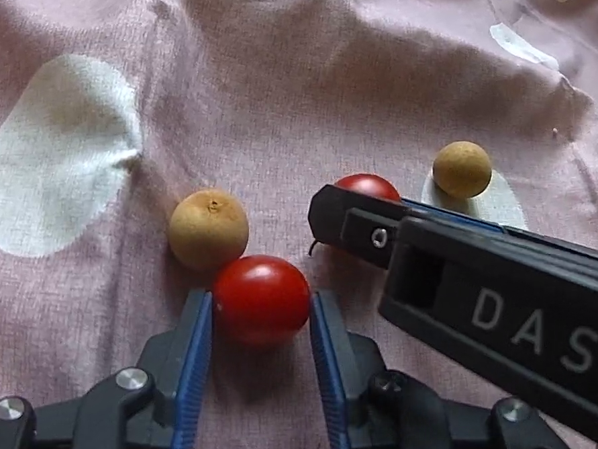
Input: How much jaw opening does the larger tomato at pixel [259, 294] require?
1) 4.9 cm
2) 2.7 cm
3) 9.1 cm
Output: 2
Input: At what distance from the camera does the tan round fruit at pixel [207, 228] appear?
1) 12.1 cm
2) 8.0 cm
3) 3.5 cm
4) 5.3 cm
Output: 1
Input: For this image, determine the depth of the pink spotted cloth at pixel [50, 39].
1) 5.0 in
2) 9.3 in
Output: 1
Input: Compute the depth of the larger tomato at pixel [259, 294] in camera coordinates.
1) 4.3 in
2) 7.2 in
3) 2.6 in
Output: 1
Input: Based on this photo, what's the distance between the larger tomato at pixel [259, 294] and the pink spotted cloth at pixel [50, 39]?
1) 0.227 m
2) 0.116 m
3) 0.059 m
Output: 2
